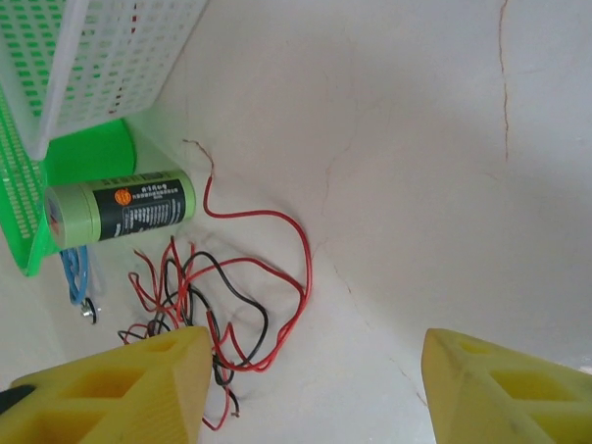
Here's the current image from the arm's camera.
With x growing to the right, is centre_x minus the white basket at (92, 42)'s x less than zero? No
To protect a centred gripper from the white basket at (92, 42), on which side should a bumper pad go, right or left? Left
